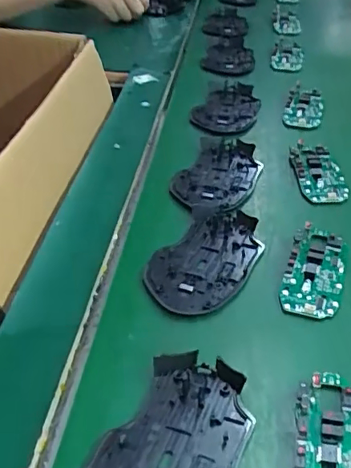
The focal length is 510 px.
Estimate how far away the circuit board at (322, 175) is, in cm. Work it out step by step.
Edge pixels: (300, 139), (326, 204)
True span ~ 7.0 cm
Span in pixels = sqrt((326 - 300)**2 + (204 - 139)**2) = 70 px
Depth = focal length * true span / span in pixels = 510 * 7.0 / 70 = 51.0 cm
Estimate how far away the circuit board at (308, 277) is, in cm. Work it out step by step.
Edge pixels: (324, 231), (305, 317)
True span ~ 6.8 cm
Span in pixels = sqrt((324 - 305)**2 + (317 - 231)**2) = 88 px
Depth = focal length * true span / span in pixels = 510 * 6.8 / 88 = 39.4 cm
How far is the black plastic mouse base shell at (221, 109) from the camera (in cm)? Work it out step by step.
Edge pixels: (191, 109), (260, 108)
True span ~ 8.0 cm
Span in pixels = sqrt((260 - 191)**2 + (109 - 108)**2) = 69 px
Depth = focal length * true span / span in pixels = 510 * 8.0 / 69 = 59.1 cm
